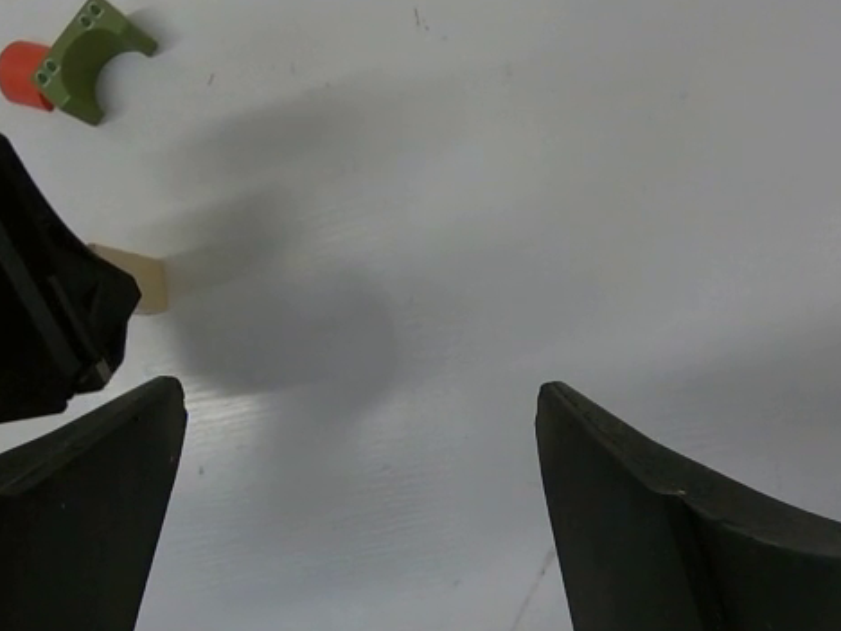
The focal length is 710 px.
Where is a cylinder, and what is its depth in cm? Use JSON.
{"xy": [18, 72], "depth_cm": 39.0}
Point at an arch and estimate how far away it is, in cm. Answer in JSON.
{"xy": [94, 54], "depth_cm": 38.7}
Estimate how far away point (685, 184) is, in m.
0.326
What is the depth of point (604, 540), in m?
0.103
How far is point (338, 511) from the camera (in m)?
0.351
